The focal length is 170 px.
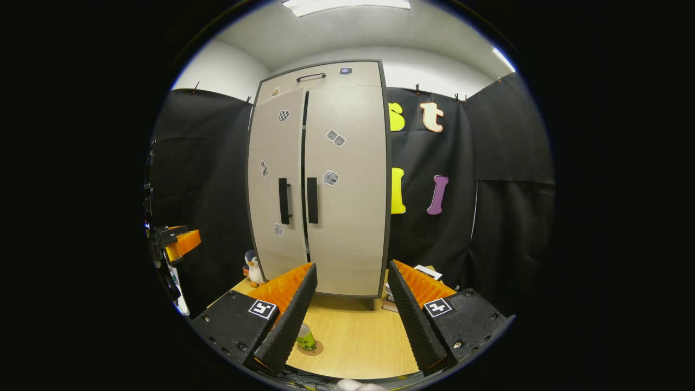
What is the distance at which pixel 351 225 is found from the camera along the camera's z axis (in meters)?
0.480

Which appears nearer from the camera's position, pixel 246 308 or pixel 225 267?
pixel 246 308

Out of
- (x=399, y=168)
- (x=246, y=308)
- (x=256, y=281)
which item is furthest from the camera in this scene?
(x=399, y=168)

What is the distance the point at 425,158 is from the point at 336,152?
72.9 centimetres

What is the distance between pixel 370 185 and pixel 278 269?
493mm

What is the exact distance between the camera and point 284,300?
0.272 feet

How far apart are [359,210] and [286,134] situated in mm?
364

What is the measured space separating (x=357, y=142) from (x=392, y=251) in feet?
2.876

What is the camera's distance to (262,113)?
0.459 metres

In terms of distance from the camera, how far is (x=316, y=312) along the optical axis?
55.2 cm

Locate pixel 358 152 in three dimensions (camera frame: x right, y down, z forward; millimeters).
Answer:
(30, -178, 439)

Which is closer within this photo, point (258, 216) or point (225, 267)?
point (258, 216)

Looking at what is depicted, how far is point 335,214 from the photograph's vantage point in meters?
0.478

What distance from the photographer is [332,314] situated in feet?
1.783

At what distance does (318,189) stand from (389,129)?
29.5cm

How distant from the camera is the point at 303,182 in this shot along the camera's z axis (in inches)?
19.05

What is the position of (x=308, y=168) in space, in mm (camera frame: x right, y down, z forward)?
(-115, -133, 462)

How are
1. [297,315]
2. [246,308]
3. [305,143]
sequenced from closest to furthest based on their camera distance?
[246,308]
[297,315]
[305,143]

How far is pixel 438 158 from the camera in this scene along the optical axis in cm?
90.2

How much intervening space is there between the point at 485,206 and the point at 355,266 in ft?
3.317

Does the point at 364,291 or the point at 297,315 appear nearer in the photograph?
the point at 297,315

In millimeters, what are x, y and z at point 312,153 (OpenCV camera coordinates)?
(-104, -183, 453)

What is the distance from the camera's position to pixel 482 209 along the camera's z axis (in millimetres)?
844
